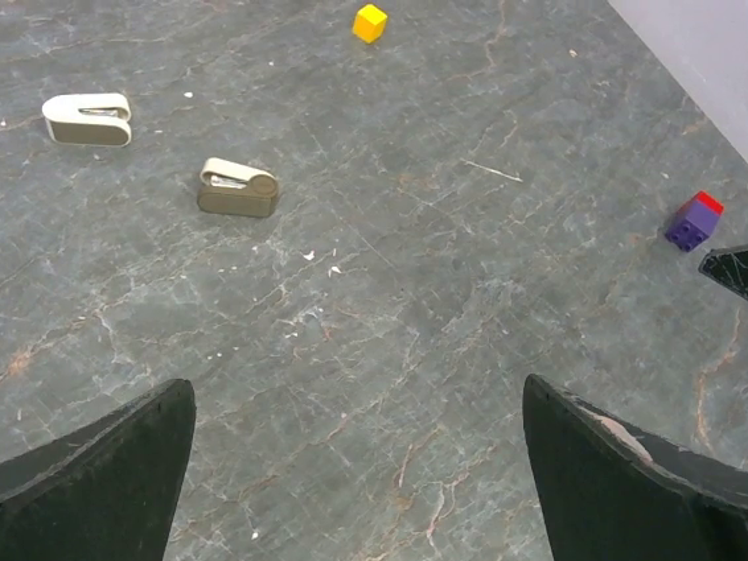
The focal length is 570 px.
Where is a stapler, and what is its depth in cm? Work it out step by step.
Position in the image: (239, 190)
Opposite edges: (201, 184), (278, 192)
Size in pixels = sqrt((278 - 201)^2 + (192 - 184)^2) = 77 px
True size: about 6.5 cm
Depth = focal length * true size / size in pixels = 570 * 6.5 / 77 = 48.1 cm
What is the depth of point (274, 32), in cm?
60.4
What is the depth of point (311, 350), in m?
0.449
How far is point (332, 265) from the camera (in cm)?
48.9
